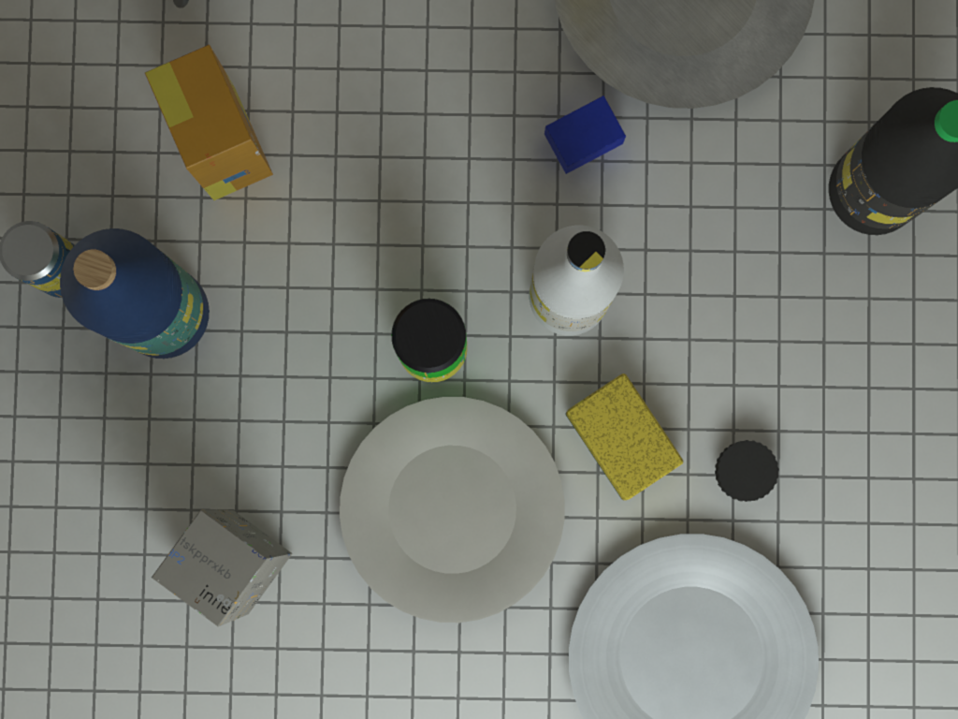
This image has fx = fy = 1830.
The can near [429, 340] appears at a camera distance of 1.61 metres.
Seen from the camera, the box near [222, 565] lies at a depth of 1.52 metres.
Relative to the camera, the bottle near [574, 279] sits at a depth of 1.50 metres.
In the real scene, the can near [429, 340] and the bottle near [574, 279] are separated by 0.17 metres, point to point.
